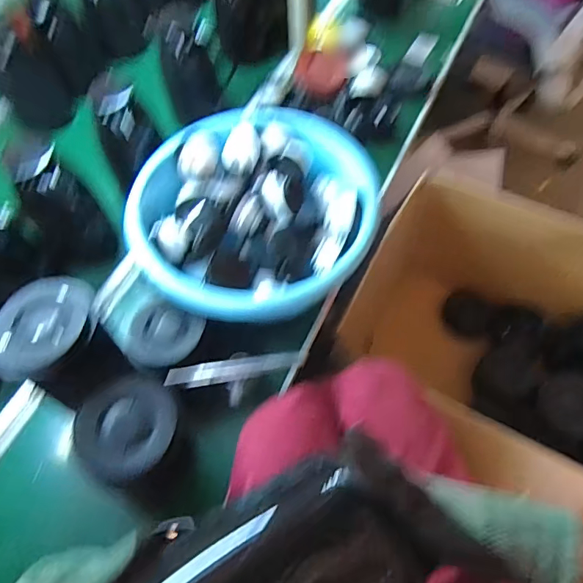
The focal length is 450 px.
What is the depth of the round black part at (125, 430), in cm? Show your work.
Endpoints: (124, 376), (124, 487)
Actual span ≈ 13.2 cm
Span in the image = 487 - 376 = 111 px
Depth = focal length · actual span / span in the image = 450 · 13.2 / 111 = 53.5 cm
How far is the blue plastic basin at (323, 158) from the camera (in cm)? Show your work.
Endpoints: (123, 214), (380, 214)
Actual span ≈ 40.9 cm
Span in the image = 380 - 123 = 257 px
Depth = focal length · actual span / span in the image = 450 · 40.9 / 257 = 71.6 cm
